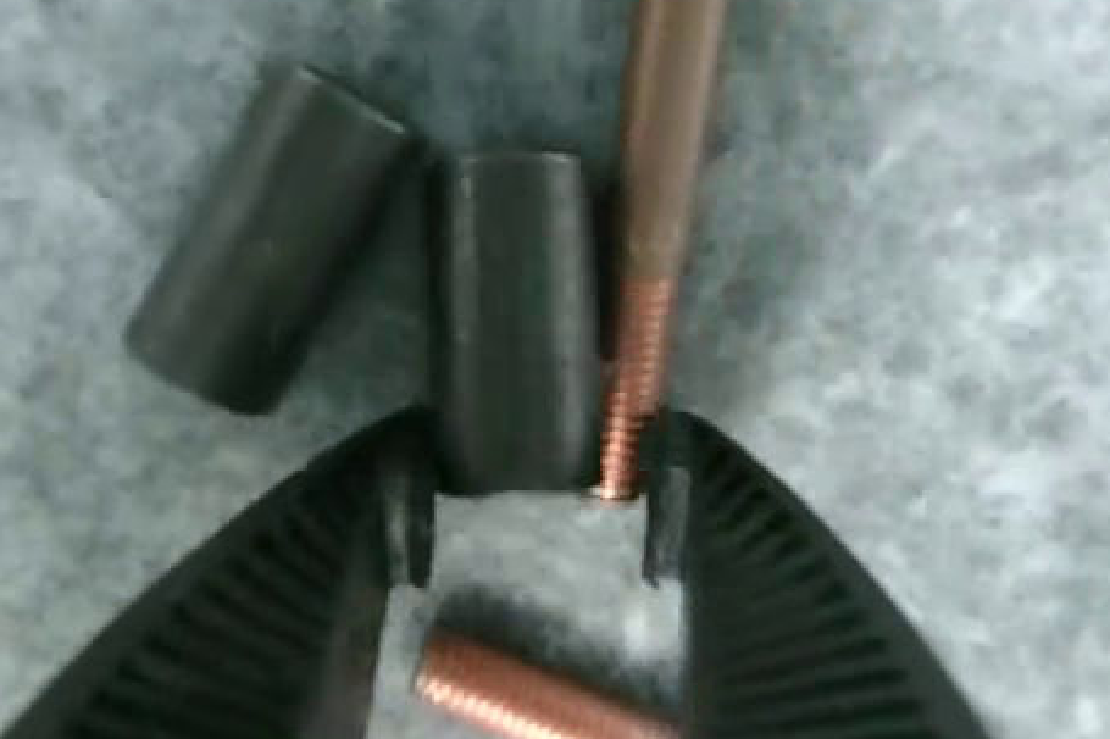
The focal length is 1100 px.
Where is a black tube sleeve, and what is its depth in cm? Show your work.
Location: (515, 318)
Edge pixels: (519, 152), (519, 489)
Size in the image = 489 - 152 = 337 px
Real size ~ 3.3 cm
Depth = focal length * real size / size in the image = 1100 * 3.3 / 337 = 10.8 cm
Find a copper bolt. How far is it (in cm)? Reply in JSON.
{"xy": [674, 67], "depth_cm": 11.5}
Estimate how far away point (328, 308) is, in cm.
11.7
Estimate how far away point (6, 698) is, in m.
0.126
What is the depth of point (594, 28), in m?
0.122
